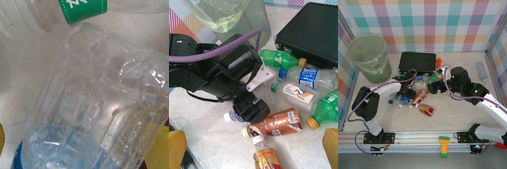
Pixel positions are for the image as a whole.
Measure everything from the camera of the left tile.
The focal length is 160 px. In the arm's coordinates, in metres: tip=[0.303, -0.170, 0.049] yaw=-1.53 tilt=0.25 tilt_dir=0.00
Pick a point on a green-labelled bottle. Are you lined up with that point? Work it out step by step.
Green-labelled bottle: at (64, 0)
Where the gripper would land: (70, 109)
Error right in the image ≈ -0.002 m
Error up in the image ≈ 0.067 m
Image right, in the arm's axes = (cos(yaw), sin(yaw)) = (cos(-1.53), sin(-1.53)) = (0.041, -0.999)
Image up, in the arm's axes = (-sin(yaw), cos(yaw)) = (0.999, 0.041)
Move = error right × image right + error up × image up = -0.002 × (0.041, -0.999) + 0.067 × (0.999, 0.041) = (0.067, 0.005) m
Goal = tip + move = (0.303, -0.170) + (0.067, 0.005) = (0.370, -0.165) m
Distance to move = √(0.067² + 0.005²) = 0.067 m
Lined up (within 0.02 m)? 0.067 ≥ 0.02, so no
